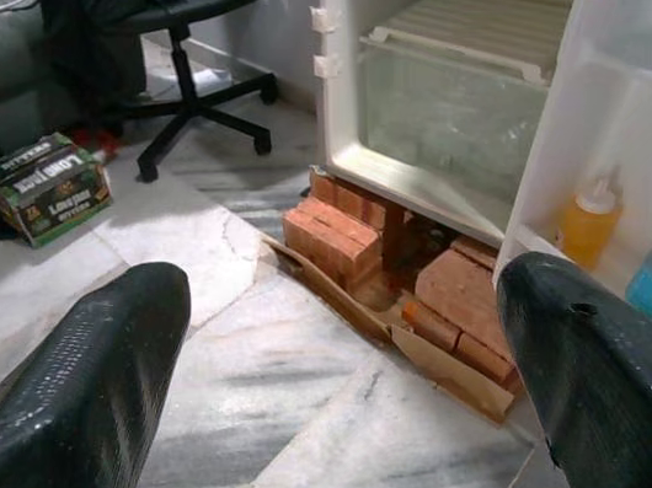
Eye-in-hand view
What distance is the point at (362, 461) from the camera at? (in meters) 0.768
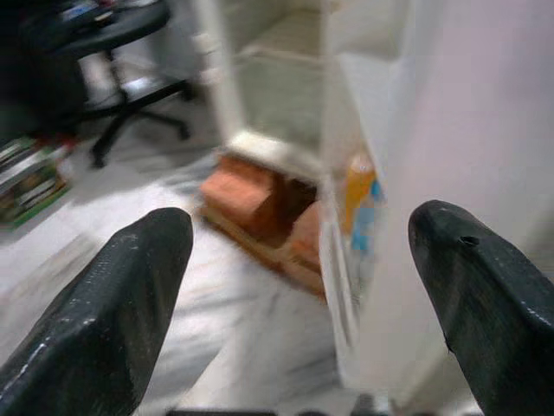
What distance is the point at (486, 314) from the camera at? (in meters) 0.066
